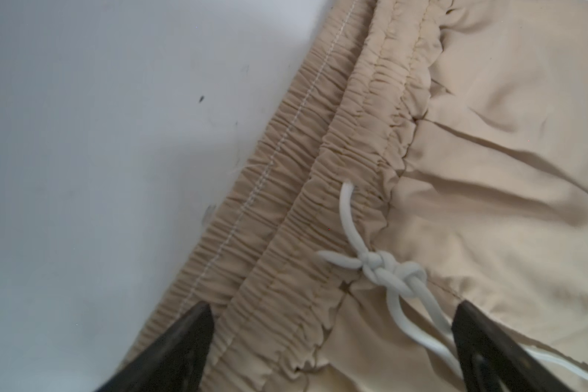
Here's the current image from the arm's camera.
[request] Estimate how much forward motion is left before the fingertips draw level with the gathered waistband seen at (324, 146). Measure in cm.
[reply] 5.0 centimetres
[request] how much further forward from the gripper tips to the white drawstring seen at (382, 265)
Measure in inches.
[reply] 1.0 inches
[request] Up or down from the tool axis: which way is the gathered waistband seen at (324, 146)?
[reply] up
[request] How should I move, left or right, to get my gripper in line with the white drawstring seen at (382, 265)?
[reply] right
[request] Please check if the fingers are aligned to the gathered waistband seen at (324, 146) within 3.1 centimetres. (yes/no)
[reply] no
